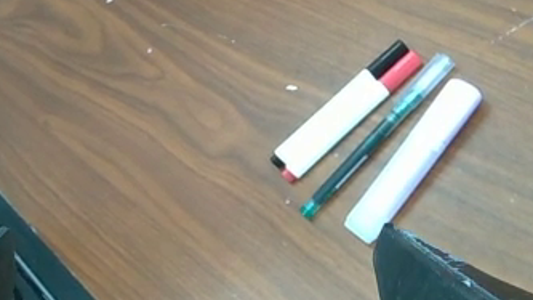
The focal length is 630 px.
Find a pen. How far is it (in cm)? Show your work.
Pixel: (439, 64)
Endpoints: (307, 217), (449, 56)
Apparent size = √((449 - 307)² + (217 - 56)²) = 215 px
Real size ≈ 14.2 cm
Depth = focal length · real size / apparent size = 630 · 14.2 / 215 = 41.6 cm
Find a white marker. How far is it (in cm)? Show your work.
Pixel: (450, 111)
Endpoints: (357, 234), (470, 84)
Apparent size = √((470 - 357)² + (234 - 84)²) = 188 px
Real size ≈ 11.7 cm
Depth = focal length · real size / apparent size = 630 · 11.7 / 188 = 39.2 cm
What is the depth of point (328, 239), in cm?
42.6
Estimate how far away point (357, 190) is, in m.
0.426
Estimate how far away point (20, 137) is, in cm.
62.5
